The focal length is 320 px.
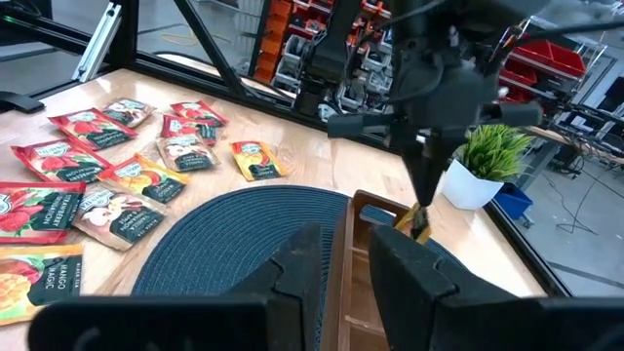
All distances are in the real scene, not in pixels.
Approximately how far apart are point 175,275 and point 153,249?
35 mm

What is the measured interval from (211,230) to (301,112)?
0.38 metres

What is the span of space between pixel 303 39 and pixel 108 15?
5.642 ft

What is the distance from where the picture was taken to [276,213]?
377 mm

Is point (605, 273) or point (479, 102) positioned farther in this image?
point (605, 273)

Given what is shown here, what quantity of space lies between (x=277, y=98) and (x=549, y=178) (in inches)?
164.55

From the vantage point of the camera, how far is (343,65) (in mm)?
578

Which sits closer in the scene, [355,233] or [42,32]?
[355,233]

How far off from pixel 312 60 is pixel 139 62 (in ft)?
1.08

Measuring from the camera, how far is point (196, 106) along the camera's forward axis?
0.53 meters

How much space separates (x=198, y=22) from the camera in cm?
56.0

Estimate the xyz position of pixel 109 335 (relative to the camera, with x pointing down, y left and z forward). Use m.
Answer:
(0.018, 0.024, 0.036)

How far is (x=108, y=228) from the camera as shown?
28.0 centimetres

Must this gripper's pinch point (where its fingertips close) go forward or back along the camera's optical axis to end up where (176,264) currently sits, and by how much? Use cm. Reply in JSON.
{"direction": "forward", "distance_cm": 16.4}

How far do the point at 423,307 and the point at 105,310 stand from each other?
55 millimetres

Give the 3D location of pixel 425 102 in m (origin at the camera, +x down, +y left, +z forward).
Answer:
(-0.059, -0.088, 0.248)

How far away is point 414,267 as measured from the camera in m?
0.07

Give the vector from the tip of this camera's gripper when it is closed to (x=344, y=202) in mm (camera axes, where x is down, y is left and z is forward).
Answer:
(16, -33, 333)

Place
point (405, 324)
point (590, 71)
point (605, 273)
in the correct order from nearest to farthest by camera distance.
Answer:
point (405, 324)
point (605, 273)
point (590, 71)

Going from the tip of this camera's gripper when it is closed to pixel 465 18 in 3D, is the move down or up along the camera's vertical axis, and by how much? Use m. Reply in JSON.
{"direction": "up", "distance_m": 0.134}

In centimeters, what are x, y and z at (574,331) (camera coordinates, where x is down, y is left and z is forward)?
(1.8, -3.0, 3.6)

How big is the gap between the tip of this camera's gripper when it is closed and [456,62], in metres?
0.20

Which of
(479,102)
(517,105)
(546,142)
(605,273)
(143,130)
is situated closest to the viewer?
(479,102)

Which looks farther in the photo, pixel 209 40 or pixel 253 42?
pixel 253 42

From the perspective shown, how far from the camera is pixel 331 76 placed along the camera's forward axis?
0.60 metres

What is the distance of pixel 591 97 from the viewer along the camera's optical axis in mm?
3774

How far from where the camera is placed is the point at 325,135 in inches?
24.89
